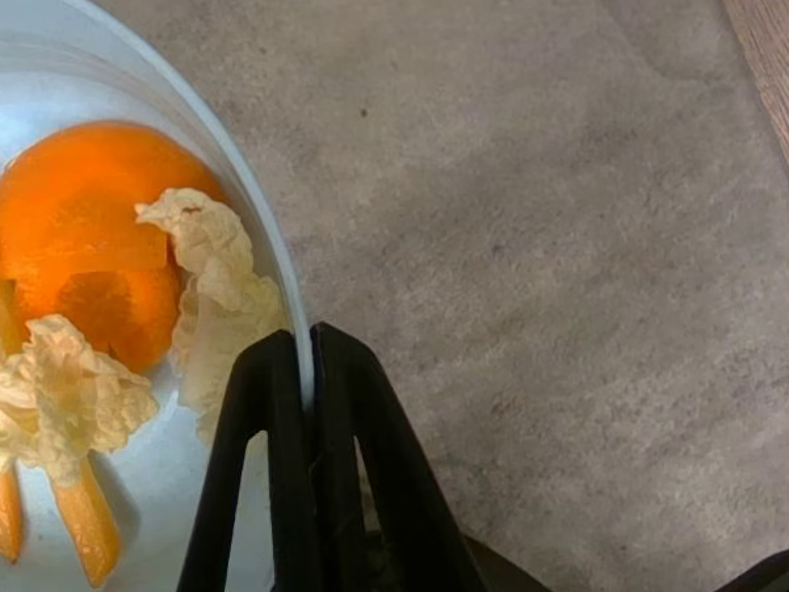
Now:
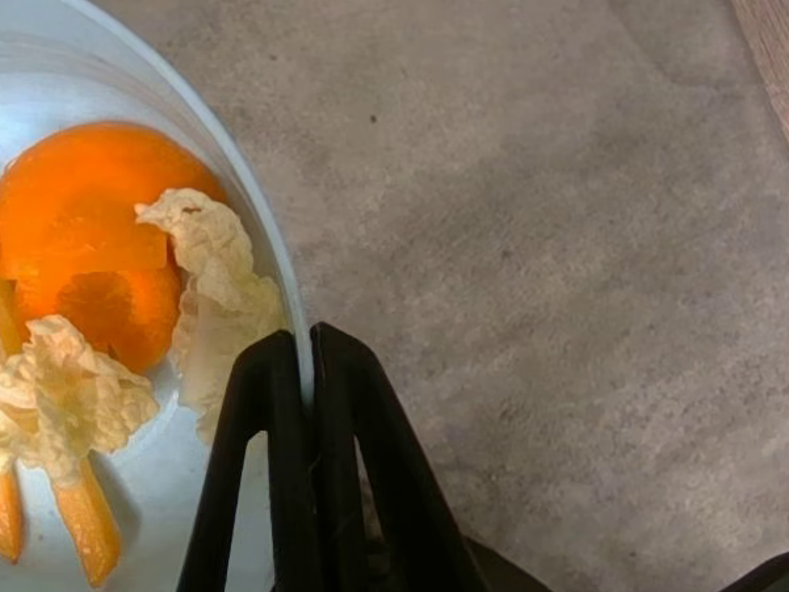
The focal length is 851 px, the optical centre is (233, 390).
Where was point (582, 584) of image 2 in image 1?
[572, 577]
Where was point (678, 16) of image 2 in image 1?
[668, 9]
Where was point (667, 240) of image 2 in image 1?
[657, 234]
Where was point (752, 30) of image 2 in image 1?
[742, 24]
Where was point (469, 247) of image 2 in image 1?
[460, 241]
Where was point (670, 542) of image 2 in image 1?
[659, 535]
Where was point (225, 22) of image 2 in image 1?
[214, 15]
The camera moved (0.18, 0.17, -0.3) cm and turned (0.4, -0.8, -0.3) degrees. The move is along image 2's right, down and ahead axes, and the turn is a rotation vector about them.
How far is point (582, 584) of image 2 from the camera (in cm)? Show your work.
Same point in image 1: (572, 577)
Lens distortion: small
Corrected for the turn = (572, 577) rotated by (-0.4, 0.8, 0.3) degrees = (585, 586)
Disparity in x = 585 - 582 = 3 px, too small to triangulate
Depth by eye ≈ 77.4 cm
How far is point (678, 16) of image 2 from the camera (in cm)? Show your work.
Same point in image 1: (668, 9)
Lens distortion: small
Corrected for the turn = (668, 9) rotated by (-0.4, 0.8, 0.3) degrees = (684, 16)
Disparity in x = 684 - 678 = 6 px, too small to triangulate
Depth by eye ≈ 65.0 cm
